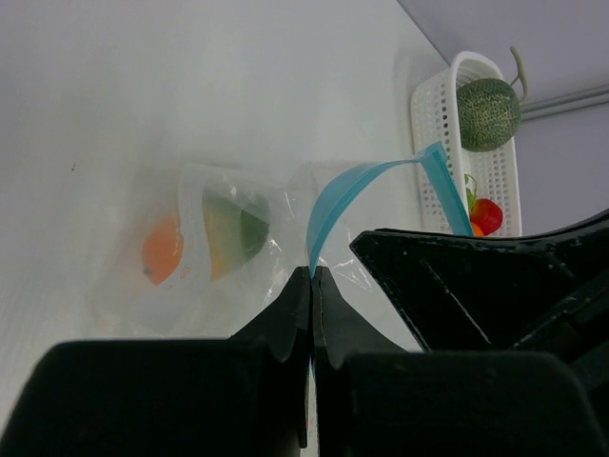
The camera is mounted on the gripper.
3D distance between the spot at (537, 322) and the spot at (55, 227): 29cm.
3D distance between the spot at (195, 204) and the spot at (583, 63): 75cm.
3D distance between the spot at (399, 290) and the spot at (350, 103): 37cm.
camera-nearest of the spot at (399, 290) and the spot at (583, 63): The spot at (399, 290).
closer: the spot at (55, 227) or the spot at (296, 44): The spot at (55, 227).
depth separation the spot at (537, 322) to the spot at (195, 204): 19cm.
